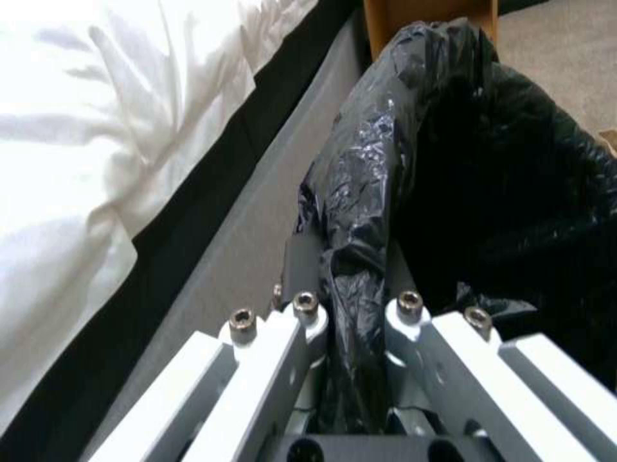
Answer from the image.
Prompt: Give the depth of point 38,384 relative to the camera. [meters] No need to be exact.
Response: Close to 0.31 meters.

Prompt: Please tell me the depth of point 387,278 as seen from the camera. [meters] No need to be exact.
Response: About 0.10 meters from the camera.

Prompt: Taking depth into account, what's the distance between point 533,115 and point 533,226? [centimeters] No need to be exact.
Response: It's about 5 centimeters.

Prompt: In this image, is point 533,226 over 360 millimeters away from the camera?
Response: no

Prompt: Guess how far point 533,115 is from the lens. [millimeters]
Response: Looks like 163 millimeters.

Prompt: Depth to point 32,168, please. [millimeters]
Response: Depth: 263 millimeters.

